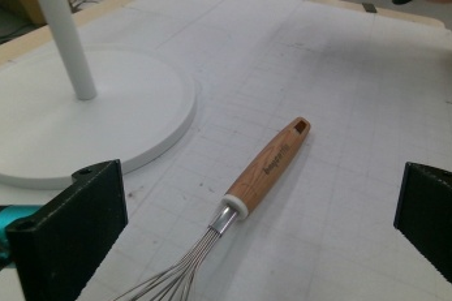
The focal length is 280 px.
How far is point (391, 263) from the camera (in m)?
0.18
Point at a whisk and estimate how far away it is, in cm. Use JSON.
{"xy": [159, 295], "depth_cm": 15.8}
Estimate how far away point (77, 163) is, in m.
0.21
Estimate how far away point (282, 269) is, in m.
0.17
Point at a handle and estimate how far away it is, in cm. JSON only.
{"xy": [249, 188], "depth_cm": 18.7}
